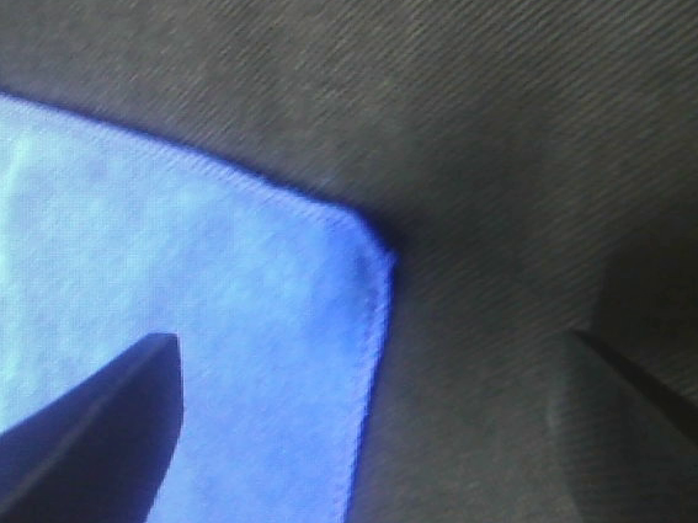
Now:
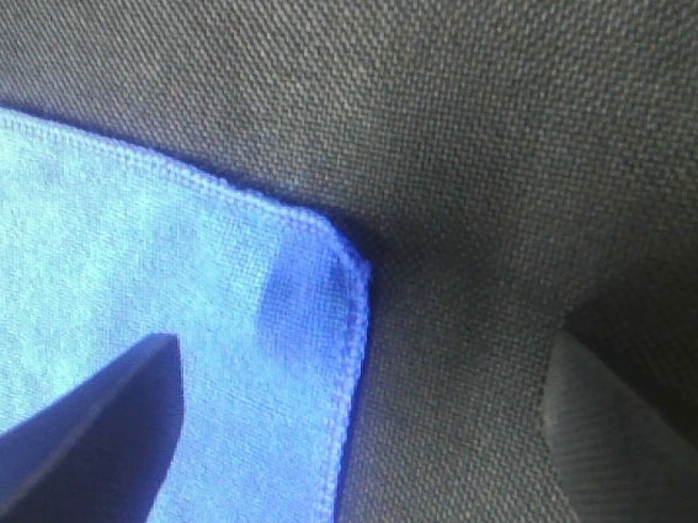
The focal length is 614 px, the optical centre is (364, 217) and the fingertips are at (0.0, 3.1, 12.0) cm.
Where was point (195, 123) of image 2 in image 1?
[233, 128]
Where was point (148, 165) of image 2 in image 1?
[188, 166]
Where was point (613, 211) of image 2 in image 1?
[610, 208]
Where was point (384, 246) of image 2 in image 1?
[406, 238]
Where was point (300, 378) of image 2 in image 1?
[324, 359]
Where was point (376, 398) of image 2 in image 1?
[394, 376]
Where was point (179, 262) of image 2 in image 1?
[214, 254]
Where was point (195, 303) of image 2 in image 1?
[229, 292]
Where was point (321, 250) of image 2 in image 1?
[347, 243]
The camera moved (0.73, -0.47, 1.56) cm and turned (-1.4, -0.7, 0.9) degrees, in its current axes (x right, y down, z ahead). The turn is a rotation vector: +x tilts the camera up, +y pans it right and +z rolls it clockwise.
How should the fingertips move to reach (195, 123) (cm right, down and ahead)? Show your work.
Same point in image 1: (233, 128)
Lens distortion: small
Without the rotation = (233, 128) rotated by (1.4, 0.7, -0.9) degrees = (239, 115)
Parallax in x = 239 − 195 = 44 px
Pixels from centre = 239 − 364 = -125 px
Depth = (focal length × move right − pixels from centre × move ahead) ÷ parallax = (614 × 0.73 − (-125) × 1.56) ÷ 44 = (448.22 − (-195)) ÷ 44 = 643.22 ÷ 44 = 14.6 cm
Right of the camera = (x − centre x) × depth ÷ focal length = (195 − 364) × 14.6 ÷ 614 = -4.0 cm
Down from the camera = (y − centre y) × depth ÷ focal length = (123 − 217) × 14.6 ÷ 614 = -2.2 cm
From the fingertips = (right, down, depth) − fingertips = (-4.0, -2.2, 14.6) − (0.0, 3.1, 12.0) = (-4.0, -5.3, 2.6) cm
Between the fingers? no
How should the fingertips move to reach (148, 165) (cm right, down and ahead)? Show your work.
Same point in image 1: (188, 166)
Lens distortion: small
Without the rotation = (188, 166) rotated by (1.4, 0.7, -0.9) degrees = (195, 154)
Parallax in x = 195 − 148 = 47 px
Pixels from centre = 195 − 364 = -169 px
Depth = (focal length × move right − pixels from centre × move ahead) ÷ parallax = (614 × 0.73 − (-169) × 1.56) ÷ 47 = (448.22 − (-263.64)) ÷ 47 = 711.86 ÷ 47 = 15.1 cm
Right of the camera = (x − centre x) × depth ÷ focal length = (148 − 364) × 15.1 ÷ 614 = -5.3 cm
Down from the camera = (y − centre y) × depth ÷ focal length = (165 − 217) × 15.1 ÷ 614 = -1.3 cm
From the fingertips = (right, down, depth) − fingertips = (-5.3, -1.3, 15.1) − (0.0, 3.1, 12.0) = (-5.3, -4.4, 3.1) cm
Between the fingers? no
